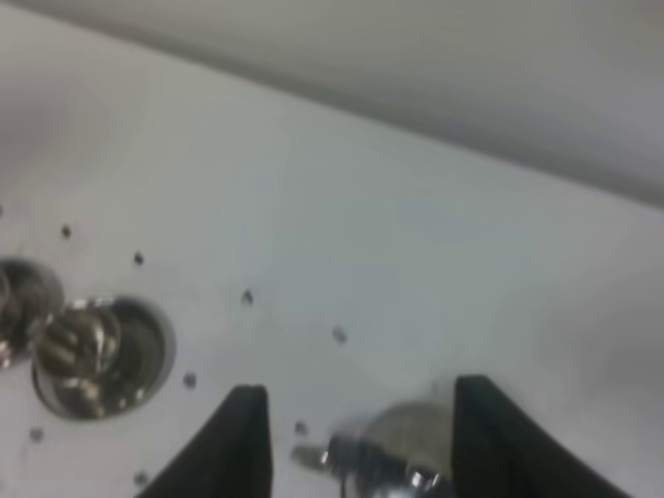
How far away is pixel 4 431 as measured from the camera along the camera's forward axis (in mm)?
440

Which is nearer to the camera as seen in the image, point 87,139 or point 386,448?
point 386,448

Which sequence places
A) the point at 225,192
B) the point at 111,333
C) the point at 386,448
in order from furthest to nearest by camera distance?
the point at 225,192, the point at 111,333, the point at 386,448

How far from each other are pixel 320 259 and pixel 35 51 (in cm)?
35.7

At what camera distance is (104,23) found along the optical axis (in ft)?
2.092

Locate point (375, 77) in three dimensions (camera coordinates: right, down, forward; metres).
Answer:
(0.037, -0.156, 0.572)

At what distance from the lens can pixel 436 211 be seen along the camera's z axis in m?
0.504

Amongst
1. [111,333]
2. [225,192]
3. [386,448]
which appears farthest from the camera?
[225,192]

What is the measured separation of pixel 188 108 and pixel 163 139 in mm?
38

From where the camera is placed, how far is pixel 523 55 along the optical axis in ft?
1.609

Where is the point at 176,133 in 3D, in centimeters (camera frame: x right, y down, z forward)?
(-13.8, -10.2, 55.4)

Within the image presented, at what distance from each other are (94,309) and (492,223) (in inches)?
11.85

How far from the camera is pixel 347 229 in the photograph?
19.70 inches

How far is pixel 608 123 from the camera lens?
515 mm

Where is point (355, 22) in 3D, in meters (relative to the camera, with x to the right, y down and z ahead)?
(0.017, -0.189, 0.527)

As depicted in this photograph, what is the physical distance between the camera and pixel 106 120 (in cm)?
56.4

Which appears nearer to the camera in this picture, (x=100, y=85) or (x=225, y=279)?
(x=225, y=279)

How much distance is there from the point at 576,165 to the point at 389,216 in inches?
7.14

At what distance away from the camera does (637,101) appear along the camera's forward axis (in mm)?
486

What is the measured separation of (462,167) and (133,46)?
1.090 feet

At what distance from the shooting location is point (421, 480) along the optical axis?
317 mm

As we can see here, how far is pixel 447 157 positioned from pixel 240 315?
215 millimetres
